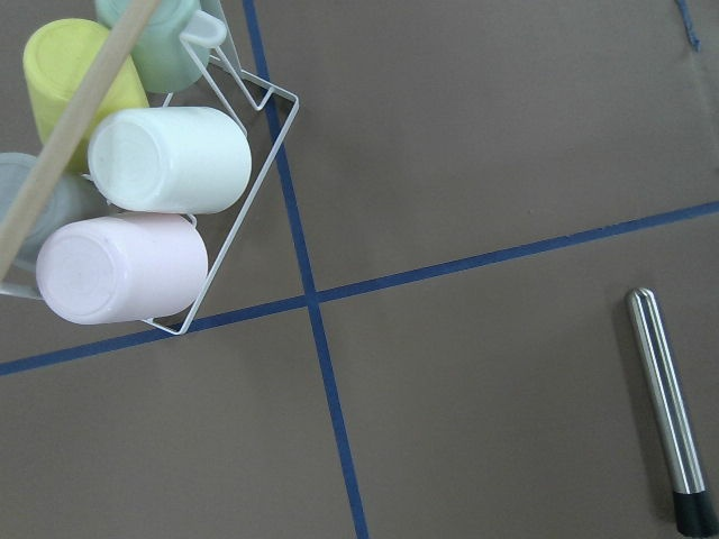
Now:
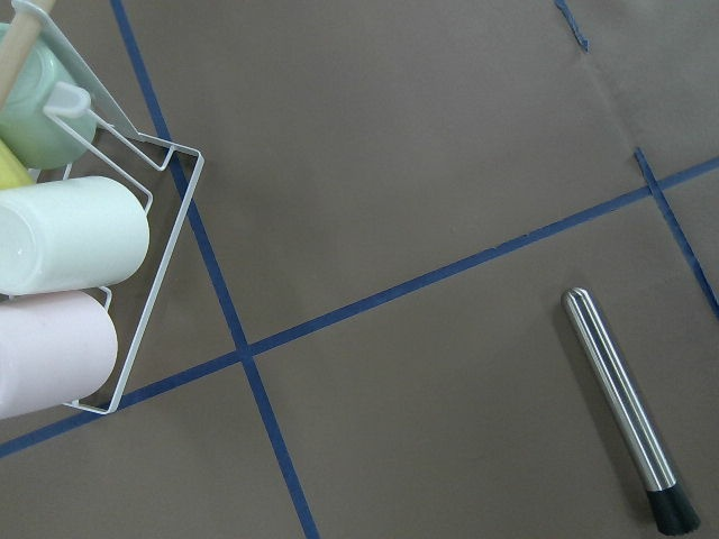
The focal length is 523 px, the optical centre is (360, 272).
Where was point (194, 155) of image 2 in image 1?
[291, 100]
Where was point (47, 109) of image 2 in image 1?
[184, 36]
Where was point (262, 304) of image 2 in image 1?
[335, 255]
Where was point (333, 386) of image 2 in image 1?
[390, 344]
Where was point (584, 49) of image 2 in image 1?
[694, 49]
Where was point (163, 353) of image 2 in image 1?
[236, 286]
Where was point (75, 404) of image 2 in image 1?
[150, 322]
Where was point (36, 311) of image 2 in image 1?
[147, 228]
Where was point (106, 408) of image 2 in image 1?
[177, 329]
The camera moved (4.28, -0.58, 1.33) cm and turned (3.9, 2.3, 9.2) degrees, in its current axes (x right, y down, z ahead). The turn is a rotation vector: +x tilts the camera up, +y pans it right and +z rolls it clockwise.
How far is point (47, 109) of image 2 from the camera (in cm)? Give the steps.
Match in image 1: (184, 36)
Lens distortion: small
With the camera's turn undone = (184, 36) rotated by (-3.9, -2.3, -9.2) degrees = (133, 106)
Parallax in x = 133 - 47 = 86 px
Pixels from centre = 133 - 360 = -227 px
Depth = (focal length * move right - pixels from centre * move ahead) / parallax = (523 * 4.28 - (-227) * 1.33) / 86 = (2238.44 - (-301.91)) / 86 = 2540.35 / 86 = 29.5 cm
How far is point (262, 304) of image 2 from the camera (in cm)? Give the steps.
Match in image 1: (335, 255)
Lens distortion: small
With the camera's turn undone = (335, 255) rotated by (-3.9, -2.3, -9.2) degrees = (314, 296)
Parallax in x = 314 - 262 = 52 px
Pixels from centre = 314 - 360 = -46 px
Depth = (focal length * move right - pixels from centre * move ahead) / parallax = (523 * 4.28 - (-46) * 1.33) / 52 = (2238.44 - (-61.18)) / 52 = 2299.62 / 52 = 44.2 cm
